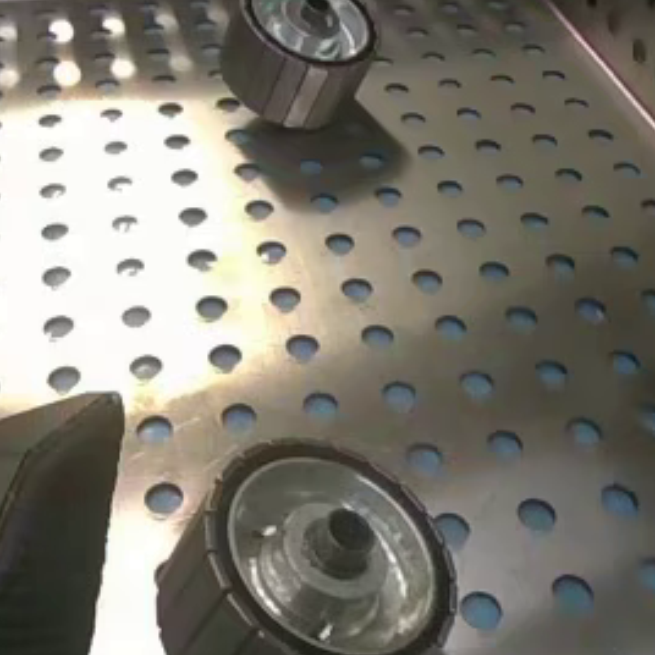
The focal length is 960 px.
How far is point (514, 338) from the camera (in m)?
0.188
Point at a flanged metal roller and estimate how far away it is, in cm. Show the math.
Position in the image: (304, 35)
Edges: (231, 27), (365, 72)
Span in the image = √((365 − 231)² + (72 − 27)²) = 141 px
Real span ≈ 3.3 cm
Depth = focal length × real span / span in the image = 960 × 3.3 / 141 = 22.5 cm
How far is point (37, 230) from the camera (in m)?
0.208
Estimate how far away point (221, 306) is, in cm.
19.4
